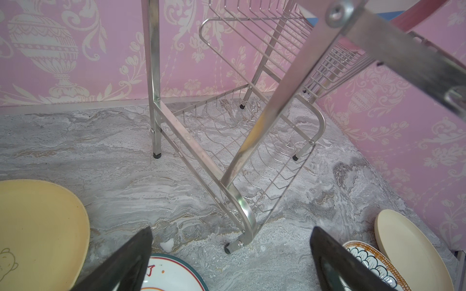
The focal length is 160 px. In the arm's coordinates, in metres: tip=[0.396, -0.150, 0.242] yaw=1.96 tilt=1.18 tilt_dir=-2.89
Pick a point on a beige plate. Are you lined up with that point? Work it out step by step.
Beige plate: pixel (44, 219)
Where the gripper would land if lowered straight down: (184, 269)
Error right in the image ≈ -0.207 m
Error up in the image ≈ 0.052 m
Image right, in the arm's axes = (cos(yaw), sin(yaw)) = (cos(1.96), sin(1.96)) = (-0.379, 0.925)
Image up, in the arm's axes = (-sin(yaw), cos(yaw)) = (-0.925, -0.379)
Move = error right × image right + error up × image up = -0.207 × (-0.379, 0.925) + 0.052 × (-0.925, -0.379) = (0.030, -0.211) m
New position = tip + move = (0.396, -0.150) + (0.030, -0.211) = (0.426, -0.361) m
Distance to move = √(0.030² + (-0.211)²) = 0.213 m
Lined up (within 0.02 m)? 0.213 ≥ 0.02, so no
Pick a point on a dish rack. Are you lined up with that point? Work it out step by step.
Dish rack: pixel (237, 137)
Where the gripper would land if lowered straight down: (184, 269)
Error right in the image ≈ 0.100 m
Error up in the image ≈ 0.288 m
Image right, in the arm's axes = (cos(yaw), sin(yaw)) = (cos(1.96), sin(1.96)) = (-0.379, 0.925)
Image up, in the arm's axes = (-sin(yaw), cos(yaw)) = (-0.925, -0.379)
Move = error right × image right + error up × image up = 0.100 × (-0.379, 0.925) + 0.288 × (-0.925, -0.379) = (-0.304, -0.017) m
New position = tip + move = (0.396, -0.150) + (-0.304, -0.017) = (0.092, -0.167) m
Distance to move = √((-0.304)² + (-0.017)²) = 0.304 m
Lined up (within 0.02 m)? 0.304 ≥ 0.02, so no
